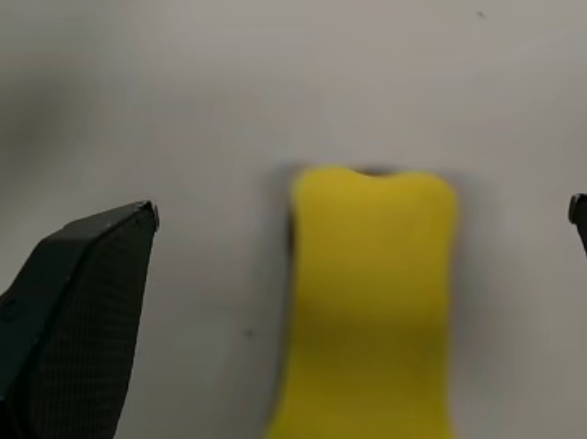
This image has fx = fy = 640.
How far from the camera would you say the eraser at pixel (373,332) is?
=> ~0.141 meters
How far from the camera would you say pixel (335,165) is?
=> ~0.157 meters
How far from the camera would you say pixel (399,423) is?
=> ~0.135 meters
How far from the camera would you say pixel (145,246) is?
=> ~0.101 meters
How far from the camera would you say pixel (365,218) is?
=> ~0.147 meters
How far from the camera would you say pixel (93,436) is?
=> ~0.078 meters
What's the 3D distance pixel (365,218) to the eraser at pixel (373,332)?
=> ~0.025 meters
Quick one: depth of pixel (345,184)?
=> ~0.150 meters
